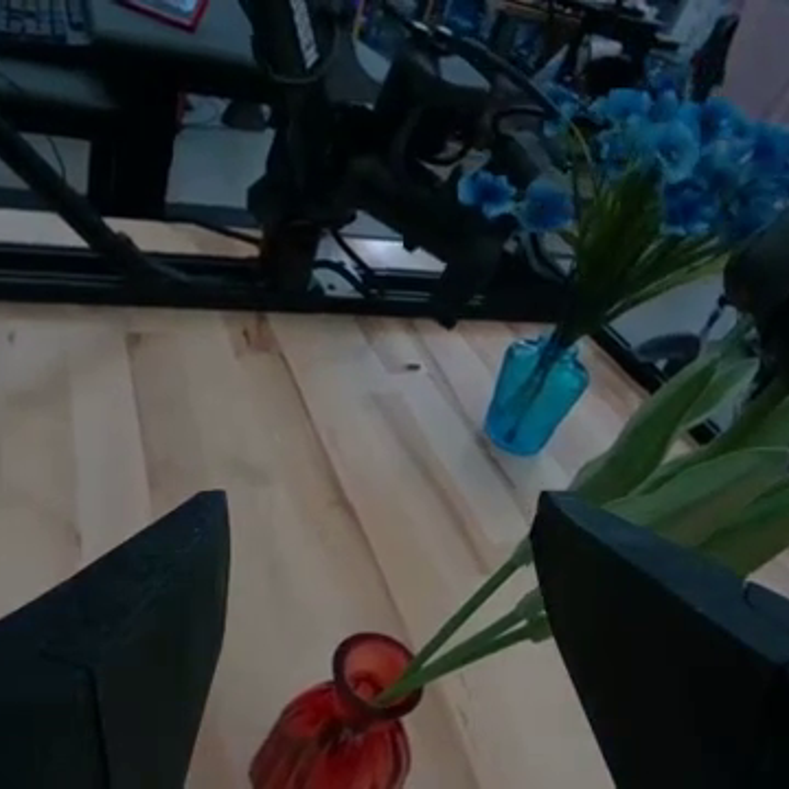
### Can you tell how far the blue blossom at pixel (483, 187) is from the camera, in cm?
~48.5 cm.

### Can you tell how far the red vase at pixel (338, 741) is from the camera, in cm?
~28.7 cm.

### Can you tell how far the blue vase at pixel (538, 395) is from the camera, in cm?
~57.4 cm.

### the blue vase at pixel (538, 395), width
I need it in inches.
~2.4 in.

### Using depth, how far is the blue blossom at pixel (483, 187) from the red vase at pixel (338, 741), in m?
~0.360 m.

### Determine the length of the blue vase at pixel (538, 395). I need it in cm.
~9.7 cm.

